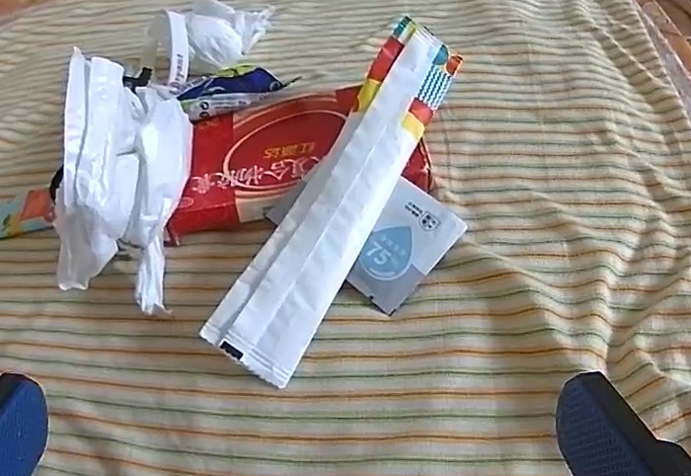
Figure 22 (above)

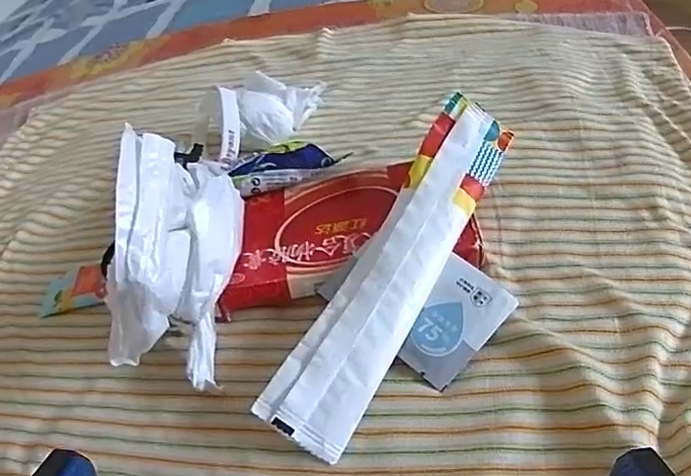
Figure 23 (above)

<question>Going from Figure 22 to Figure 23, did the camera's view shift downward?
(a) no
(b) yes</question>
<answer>(a)</answer>
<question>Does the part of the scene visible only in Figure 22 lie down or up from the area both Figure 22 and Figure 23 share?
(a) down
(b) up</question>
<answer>(a)</answer>
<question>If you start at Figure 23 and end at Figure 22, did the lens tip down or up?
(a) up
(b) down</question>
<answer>(b)</answer>
